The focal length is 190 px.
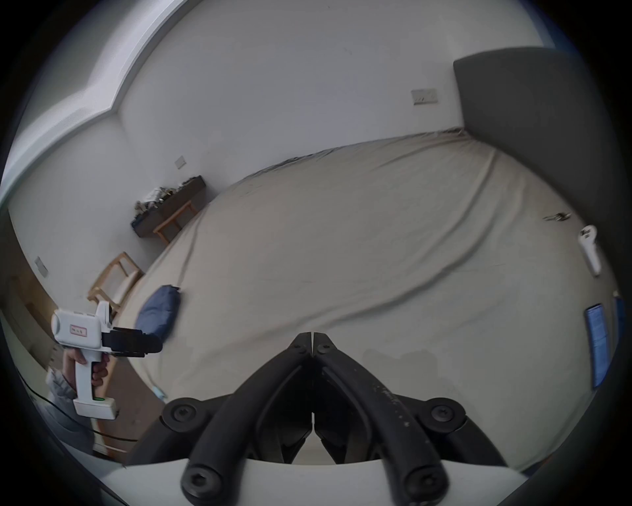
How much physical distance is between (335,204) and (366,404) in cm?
55.8

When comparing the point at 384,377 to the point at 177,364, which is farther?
the point at 177,364

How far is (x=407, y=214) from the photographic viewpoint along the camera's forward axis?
1.368 ft

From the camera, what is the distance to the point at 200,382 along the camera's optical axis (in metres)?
0.263

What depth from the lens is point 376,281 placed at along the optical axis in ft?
1.038

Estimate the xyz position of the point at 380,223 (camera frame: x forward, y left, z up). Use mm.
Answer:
(427, -154, 71)

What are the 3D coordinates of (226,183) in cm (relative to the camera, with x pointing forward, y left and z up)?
(157.5, 85.2, 66.9)

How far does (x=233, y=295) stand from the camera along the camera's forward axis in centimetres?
41.7

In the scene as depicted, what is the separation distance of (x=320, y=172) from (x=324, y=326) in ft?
2.553

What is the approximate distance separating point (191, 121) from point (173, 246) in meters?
1.174

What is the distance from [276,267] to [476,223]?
477mm

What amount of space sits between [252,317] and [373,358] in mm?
243

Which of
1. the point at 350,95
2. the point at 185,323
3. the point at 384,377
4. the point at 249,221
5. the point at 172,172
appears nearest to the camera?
the point at 384,377

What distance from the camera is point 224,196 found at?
4.304 ft

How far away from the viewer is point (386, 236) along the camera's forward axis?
389mm

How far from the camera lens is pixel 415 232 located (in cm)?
36.4

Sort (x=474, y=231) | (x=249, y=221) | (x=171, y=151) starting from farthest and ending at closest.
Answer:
1. (x=171, y=151)
2. (x=249, y=221)
3. (x=474, y=231)

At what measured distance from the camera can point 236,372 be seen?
0.269 meters

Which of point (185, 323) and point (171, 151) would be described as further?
point (171, 151)

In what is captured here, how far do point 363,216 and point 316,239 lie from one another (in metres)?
0.137

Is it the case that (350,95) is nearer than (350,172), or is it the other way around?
(350,172)

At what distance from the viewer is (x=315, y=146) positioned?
3.963 feet

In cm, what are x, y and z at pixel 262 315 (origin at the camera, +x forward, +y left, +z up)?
(34.5, 10.6, -12.2)
